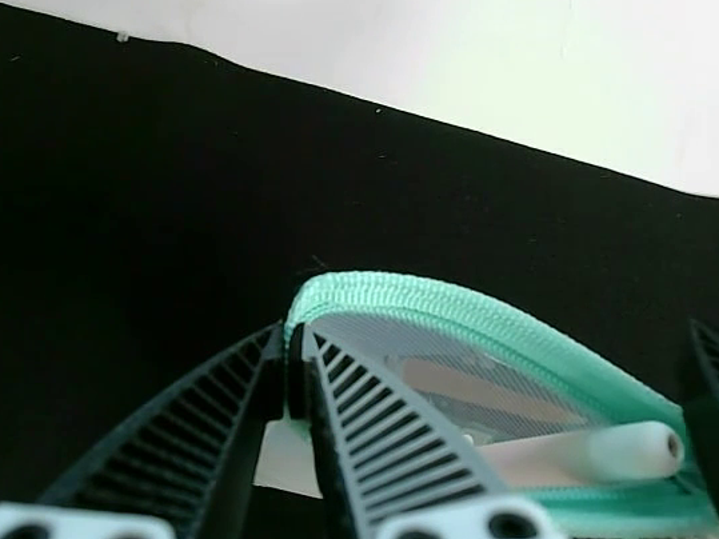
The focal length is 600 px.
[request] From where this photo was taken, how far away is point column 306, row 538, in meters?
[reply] 0.238 meters or so.
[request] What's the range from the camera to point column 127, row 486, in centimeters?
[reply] Point column 127, row 486 sits about 8.7 centimeters away.
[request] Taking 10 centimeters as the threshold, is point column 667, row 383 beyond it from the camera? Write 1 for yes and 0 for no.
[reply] 1
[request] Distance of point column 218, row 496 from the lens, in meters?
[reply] Somewhere near 0.093 meters.
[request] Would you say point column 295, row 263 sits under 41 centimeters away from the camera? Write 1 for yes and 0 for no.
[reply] 1
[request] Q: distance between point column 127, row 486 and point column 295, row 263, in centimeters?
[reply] I get 17.4 centimeters.
